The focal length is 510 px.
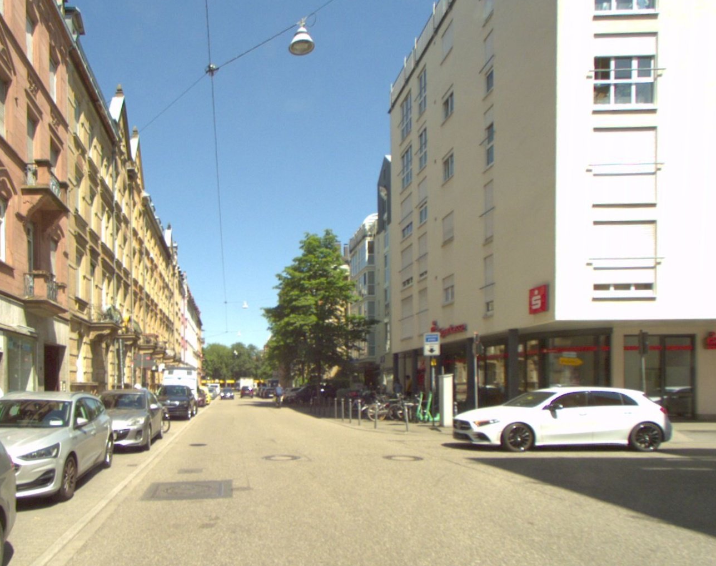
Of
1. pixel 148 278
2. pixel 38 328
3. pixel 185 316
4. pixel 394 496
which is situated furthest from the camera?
pixel 185 316

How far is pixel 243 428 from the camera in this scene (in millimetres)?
17475

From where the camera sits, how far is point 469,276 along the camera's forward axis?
2294cm

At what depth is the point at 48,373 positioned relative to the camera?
17.1m

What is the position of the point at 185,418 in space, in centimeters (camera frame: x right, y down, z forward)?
(-732, 560, 2018)

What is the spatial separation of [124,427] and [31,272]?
7141 mm

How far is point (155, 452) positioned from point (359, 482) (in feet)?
19.0

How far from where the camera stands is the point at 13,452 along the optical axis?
5.01 m

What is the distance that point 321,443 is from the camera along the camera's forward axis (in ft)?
44.1

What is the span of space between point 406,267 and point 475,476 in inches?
865

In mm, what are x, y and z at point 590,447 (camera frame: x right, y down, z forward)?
(4628, 3473, 11591)

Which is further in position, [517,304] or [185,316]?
[185,316]

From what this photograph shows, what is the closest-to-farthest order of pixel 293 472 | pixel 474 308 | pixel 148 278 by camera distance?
pixel 293 472
pixel 474 308
pixel 148 278

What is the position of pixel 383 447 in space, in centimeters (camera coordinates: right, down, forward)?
(60, 414, 1291)

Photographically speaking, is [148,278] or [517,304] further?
[148,278]

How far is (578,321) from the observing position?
16751 mm

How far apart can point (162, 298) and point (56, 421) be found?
43465 millimetres

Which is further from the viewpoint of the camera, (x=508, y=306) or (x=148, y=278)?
(x=148, y=278)

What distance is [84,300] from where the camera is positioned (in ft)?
68.3

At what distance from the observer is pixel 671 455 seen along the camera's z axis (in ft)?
39.2

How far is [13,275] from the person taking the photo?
13586 millimetres

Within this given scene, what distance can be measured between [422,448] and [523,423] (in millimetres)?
2634

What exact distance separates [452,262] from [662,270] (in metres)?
8.35
